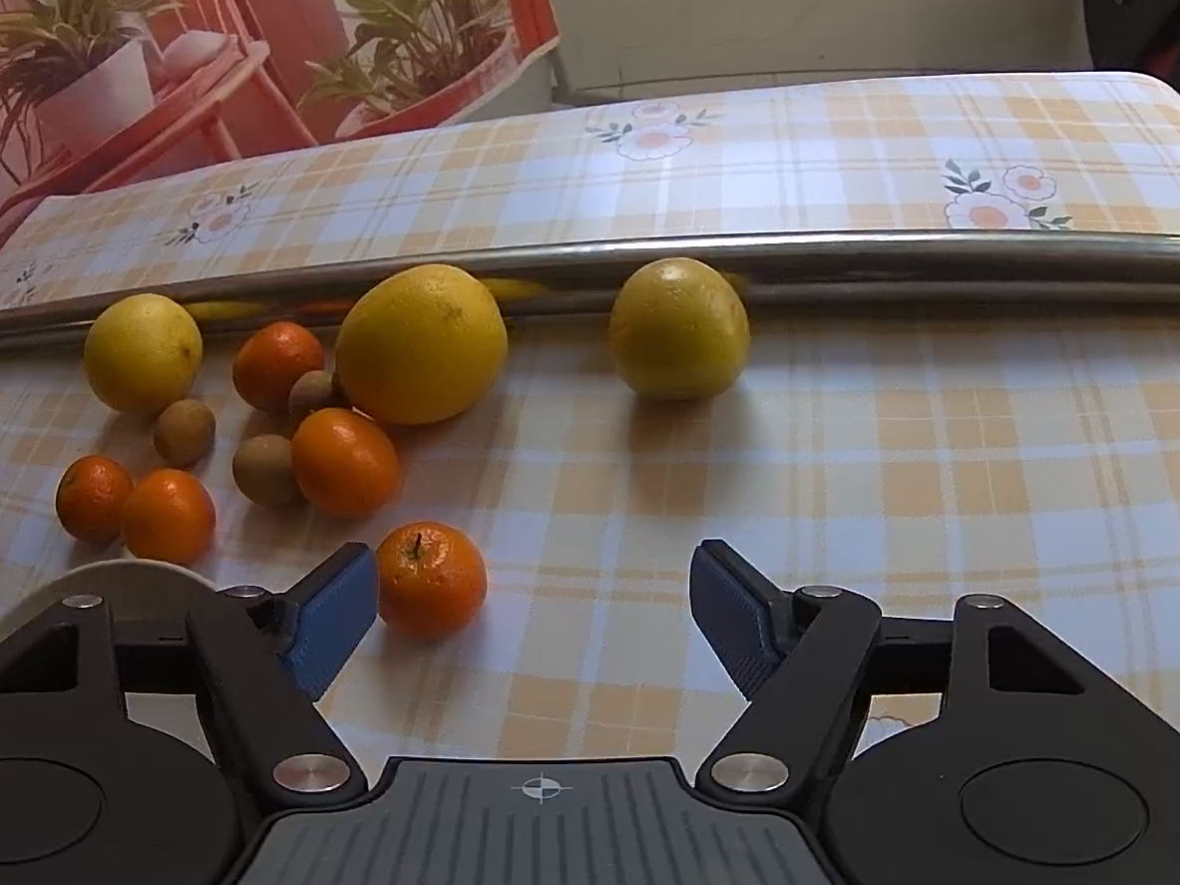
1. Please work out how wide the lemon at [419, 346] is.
About 6 centimeters, judging by the image.
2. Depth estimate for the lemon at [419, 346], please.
I'd say 25 centimeters.
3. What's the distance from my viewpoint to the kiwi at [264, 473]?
26 centimeters.
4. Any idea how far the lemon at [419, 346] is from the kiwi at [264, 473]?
Around 8 centimeters, point to point.
